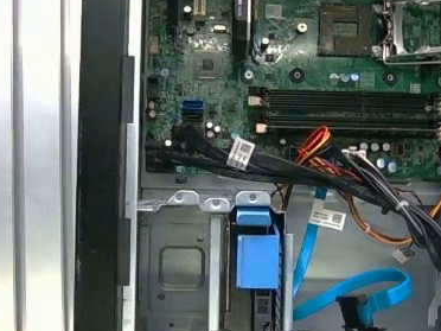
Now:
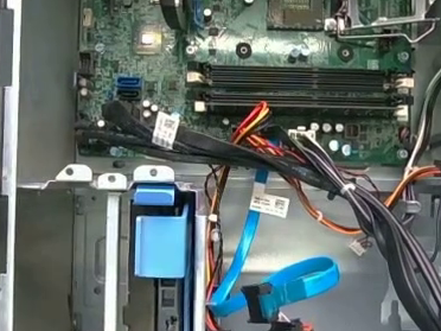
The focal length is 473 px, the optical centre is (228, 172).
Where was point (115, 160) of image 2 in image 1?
[177, 176]
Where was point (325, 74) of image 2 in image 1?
[372, 97]
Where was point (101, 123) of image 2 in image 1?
[168, 143]
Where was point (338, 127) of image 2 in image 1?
[385, 146]
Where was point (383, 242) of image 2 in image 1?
[436, 254]
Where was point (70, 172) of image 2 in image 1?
[179, 197]
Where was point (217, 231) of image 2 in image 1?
hidden
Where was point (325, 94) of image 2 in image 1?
[372, 115]
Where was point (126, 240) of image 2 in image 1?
[224, 255]
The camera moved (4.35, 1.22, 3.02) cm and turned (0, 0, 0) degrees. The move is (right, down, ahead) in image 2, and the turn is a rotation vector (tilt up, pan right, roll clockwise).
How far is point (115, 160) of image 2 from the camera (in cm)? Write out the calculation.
Match in image 1: (177, 176)
Lens distortion: small
With the camera's turn undone = (177, 176) rotated by (0, 0, 0) degrees = (177, 176)
Parallax in x = 177 − 115 = 62 px
Pixels from centre = 177 − 228 = -51 px
Depth = (focal length × move right − pixels from centre × move ahead) ÷ parallax = (473 × 4.35 − (-51) × 3.02) ÷ 62 = (2057.55 − (-154.02)) ÷ 62 = 2211.57 ÷ 62 = 35.7 cm
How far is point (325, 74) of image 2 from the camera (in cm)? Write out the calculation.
Match in image 1: (372, 97)
Lens distortion: small
With the camera's turn undone = (372, 97) rotated by (0, 0, 0) degrees = (372, 97)
Parallax in x = 372 − 325 = 47 px
Pixels from centre = 372 − 228 = 144 px
Depth = (focal length × move right − pixels from centre × move ahead) ÷ parallax = (473 × 4.35 − 144 × 3.02) ÷ 47 = (2057.55 − 434.88) ÷ 47 = 1622.67 ÷ 47 = 34.5 cm
